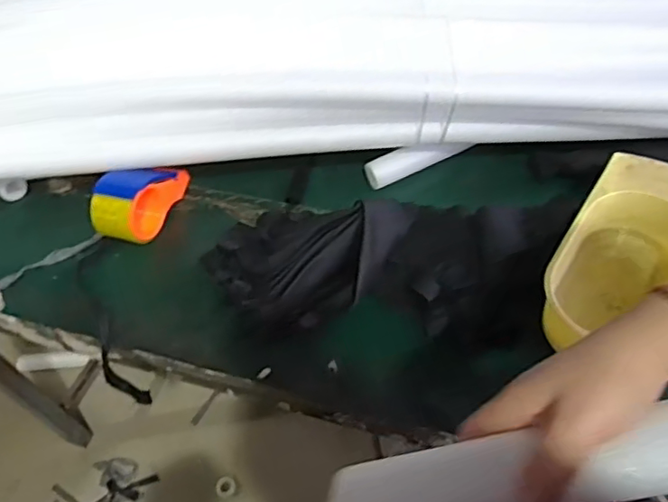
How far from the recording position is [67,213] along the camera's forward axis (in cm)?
93.6

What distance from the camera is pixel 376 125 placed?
0.833m

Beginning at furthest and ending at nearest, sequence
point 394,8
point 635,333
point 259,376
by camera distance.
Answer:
point 394,8 → point 259,376 → point 635,333

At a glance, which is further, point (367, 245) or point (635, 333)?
point (367, 245)

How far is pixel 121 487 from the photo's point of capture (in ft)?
4.534

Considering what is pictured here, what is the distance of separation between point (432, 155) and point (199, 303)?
0.421 m

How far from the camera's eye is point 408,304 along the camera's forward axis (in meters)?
0.735

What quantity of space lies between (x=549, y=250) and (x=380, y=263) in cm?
21.0

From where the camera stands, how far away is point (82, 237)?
2.948ft

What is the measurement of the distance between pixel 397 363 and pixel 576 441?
43.4cm

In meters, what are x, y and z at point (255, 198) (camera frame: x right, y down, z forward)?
(-0.126, -0.084, 0.919)

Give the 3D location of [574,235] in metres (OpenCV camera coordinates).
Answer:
(0.293, -0.019, 0.704)

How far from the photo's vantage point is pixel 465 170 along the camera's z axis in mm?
938

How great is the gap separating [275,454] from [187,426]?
23.8 cm

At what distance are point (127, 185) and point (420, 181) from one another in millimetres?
440

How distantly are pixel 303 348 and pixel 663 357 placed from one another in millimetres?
482

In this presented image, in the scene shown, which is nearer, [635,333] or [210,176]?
[635,333]

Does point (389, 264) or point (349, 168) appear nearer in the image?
point (389, 264)

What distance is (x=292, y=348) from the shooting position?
2.382 ft

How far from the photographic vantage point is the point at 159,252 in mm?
881

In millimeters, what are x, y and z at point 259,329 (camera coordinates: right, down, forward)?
(-94, 99, 730)

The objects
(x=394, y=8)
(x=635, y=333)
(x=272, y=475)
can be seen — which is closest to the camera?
(x=635, y=333)

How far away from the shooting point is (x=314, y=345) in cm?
72.8
